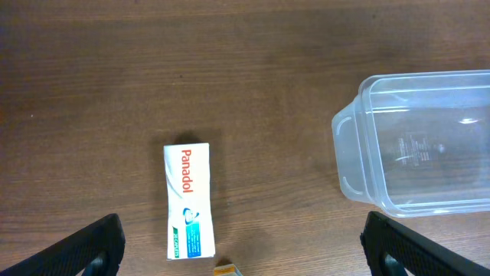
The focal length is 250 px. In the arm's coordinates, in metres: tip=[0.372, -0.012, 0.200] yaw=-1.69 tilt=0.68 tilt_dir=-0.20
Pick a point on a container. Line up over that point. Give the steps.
Container: at (410, 129)
Going straight down, the gripper lands at: (233, 204)
Gap right in the picture ≈ 0.240 m
Gap up in the picture ≈ 0.100 m
Picture right, in the arm's axes = (cos(yaw), sin(yaw)) = (cos(-1.69), sin(-1.69)) = (-0.119, -0.993)
Picture up, in the arm's axes = (-sin(yaw), cos(yaw)) = (0.993, -0.119)
Move = gap right * picture right + gap up * picture up = 0.240 * (-0.119, -0.993) + 0.100 * (0.993, -0.119) = (0.071, -0.250) m
New position = tip + move = (0.372, -0.012) + (0.071, -0.250) = (0.443, -0.262) m
Length of the move = sqrt(0.071^2 + (-0.250)^2) = 0.260 m
Lined up before the move (within 0.02 m)? 0.260 >= 0.02, so no
